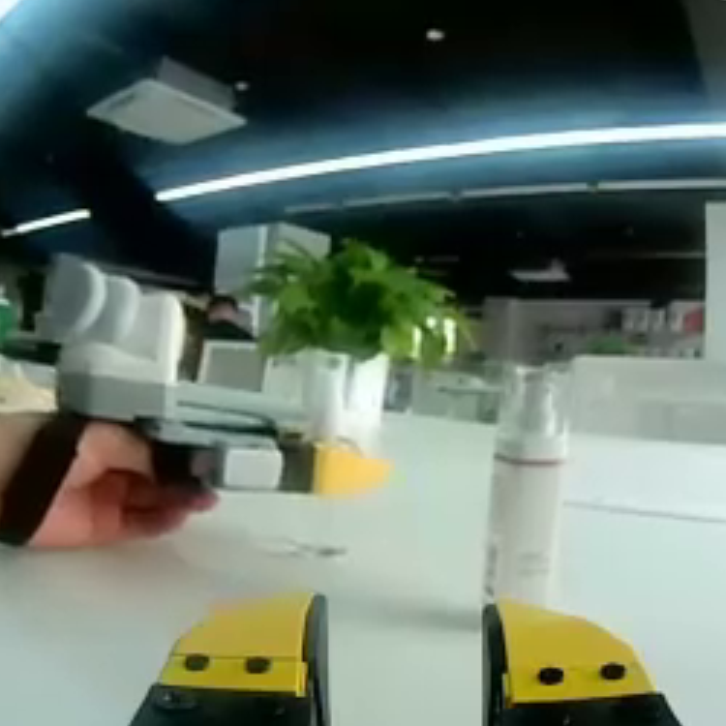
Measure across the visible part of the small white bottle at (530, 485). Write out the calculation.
Actual size: about 3.2 cm
Edges: (493, 482), (563, 488)
Size in the image = sqrt((563 - 493)^2 + (488 - 482)^2) = 70 px
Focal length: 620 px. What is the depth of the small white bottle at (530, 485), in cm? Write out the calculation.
Depth = focal length * actual size / size in the image = 620 * 3.2 / 70 = 28.3 cm
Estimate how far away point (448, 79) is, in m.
3.704
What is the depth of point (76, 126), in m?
4.120
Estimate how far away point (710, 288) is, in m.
5.072
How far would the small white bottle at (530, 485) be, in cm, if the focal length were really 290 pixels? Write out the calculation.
Depth = focal length * actual size / size in the image = 290 * 3.2 / 70 = 13.3 cm
